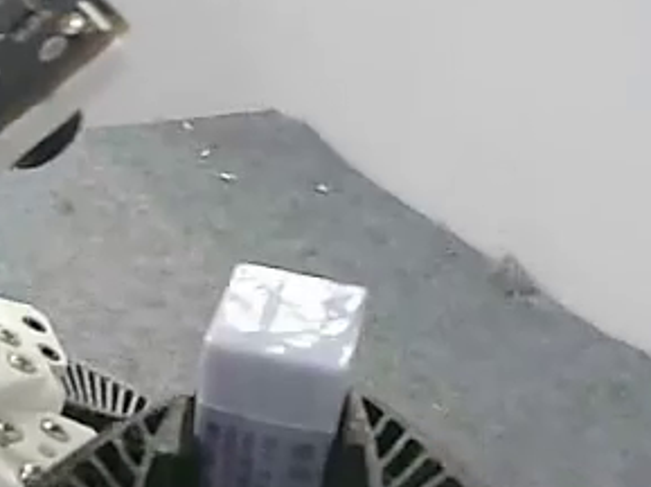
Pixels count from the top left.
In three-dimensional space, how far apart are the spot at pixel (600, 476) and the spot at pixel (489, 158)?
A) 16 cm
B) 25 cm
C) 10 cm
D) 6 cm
B
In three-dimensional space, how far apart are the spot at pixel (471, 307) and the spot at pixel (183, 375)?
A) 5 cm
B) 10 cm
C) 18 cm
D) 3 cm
C
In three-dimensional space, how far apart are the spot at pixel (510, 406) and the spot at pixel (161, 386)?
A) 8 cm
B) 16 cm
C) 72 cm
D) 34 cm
B
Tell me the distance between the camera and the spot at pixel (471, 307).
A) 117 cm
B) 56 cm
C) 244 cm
B
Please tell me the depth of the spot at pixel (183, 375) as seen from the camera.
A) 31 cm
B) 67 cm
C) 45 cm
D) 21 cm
C
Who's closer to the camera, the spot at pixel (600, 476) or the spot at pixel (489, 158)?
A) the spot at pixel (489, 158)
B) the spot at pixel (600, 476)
B
